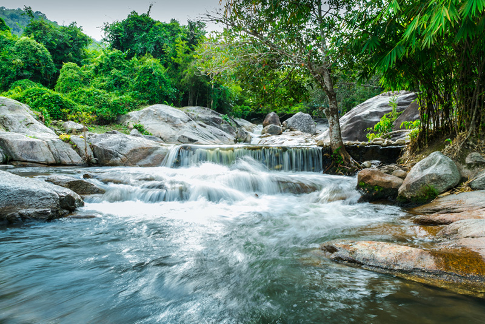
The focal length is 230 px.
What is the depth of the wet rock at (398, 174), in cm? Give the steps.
Edges: (393, 170), (406, 176)
Actual size ≈ 31.9 cm
Apparent size = sqrt((406 - 393)^2 + (176 - 170)^2) = 14 px
Distance = focal length * actual size / apparent size = 230 * 31.9 / 14 = 524.1 cm
